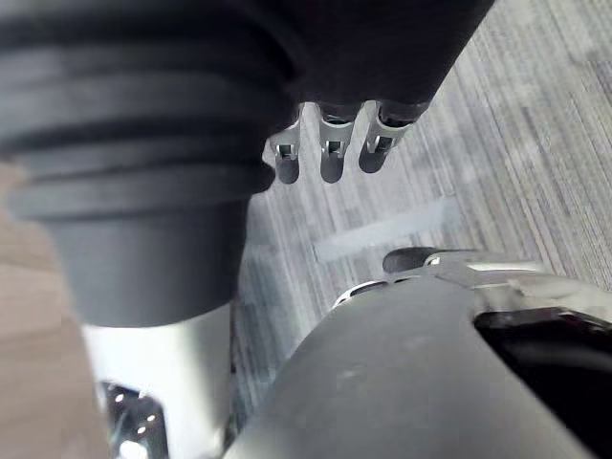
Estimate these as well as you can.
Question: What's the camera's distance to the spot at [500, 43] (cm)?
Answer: 51.6 centimeters

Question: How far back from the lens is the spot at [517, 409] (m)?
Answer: 0.063 meters

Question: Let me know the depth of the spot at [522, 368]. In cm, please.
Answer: 8.8 centimeters

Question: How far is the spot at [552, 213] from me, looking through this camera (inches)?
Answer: 18.8 inches

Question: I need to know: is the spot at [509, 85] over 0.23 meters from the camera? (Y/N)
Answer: Y

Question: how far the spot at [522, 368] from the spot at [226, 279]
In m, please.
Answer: 0.092 meters

